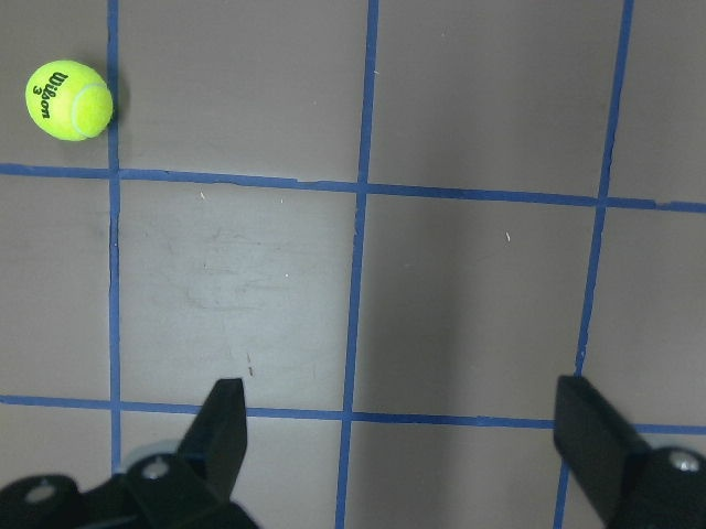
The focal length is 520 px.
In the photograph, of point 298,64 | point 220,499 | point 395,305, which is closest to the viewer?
point 220,499

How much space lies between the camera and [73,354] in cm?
51.4

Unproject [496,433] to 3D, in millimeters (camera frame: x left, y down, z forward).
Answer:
(-142, 180, 542)

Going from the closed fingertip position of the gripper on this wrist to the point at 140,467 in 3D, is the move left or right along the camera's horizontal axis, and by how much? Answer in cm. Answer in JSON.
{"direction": "left", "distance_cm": 5.3}

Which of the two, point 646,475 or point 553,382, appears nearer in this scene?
point 646,475

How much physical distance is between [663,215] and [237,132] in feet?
1.397

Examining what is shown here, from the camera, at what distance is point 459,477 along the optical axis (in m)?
0.548

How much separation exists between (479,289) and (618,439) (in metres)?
0.414

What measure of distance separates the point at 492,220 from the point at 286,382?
26.4 centimetres

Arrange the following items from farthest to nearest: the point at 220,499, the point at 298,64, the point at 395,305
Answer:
the point at 395,305, the point at 298,64, the point at 220,499

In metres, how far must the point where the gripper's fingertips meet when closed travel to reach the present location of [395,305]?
0.359

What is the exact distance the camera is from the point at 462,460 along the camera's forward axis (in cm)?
54.5

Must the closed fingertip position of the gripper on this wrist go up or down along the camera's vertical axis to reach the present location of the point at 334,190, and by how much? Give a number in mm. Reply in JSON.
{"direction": "up", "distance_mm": 109}

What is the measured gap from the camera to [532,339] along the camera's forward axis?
0.528 m

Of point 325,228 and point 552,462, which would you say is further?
point 552,462

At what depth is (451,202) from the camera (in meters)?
0.504

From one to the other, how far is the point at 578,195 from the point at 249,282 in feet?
1.099

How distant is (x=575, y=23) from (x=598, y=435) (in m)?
0.475

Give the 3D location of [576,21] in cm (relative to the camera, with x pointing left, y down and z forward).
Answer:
(-20.1, -22.7, 48.3)

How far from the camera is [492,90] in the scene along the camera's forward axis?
0.490 meters

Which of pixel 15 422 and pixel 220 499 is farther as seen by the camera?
pixel 15 422

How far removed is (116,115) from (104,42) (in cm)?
6.5

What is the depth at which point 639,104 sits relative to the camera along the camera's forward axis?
0.496m

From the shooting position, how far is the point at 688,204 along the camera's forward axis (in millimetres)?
512

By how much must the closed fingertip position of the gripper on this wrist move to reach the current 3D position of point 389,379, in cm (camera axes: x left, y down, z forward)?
(-1.7, 8.1, 37.0)

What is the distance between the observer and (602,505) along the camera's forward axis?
0.112m

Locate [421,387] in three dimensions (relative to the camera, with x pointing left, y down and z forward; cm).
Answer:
(-6.2, 12.9, 53.1)
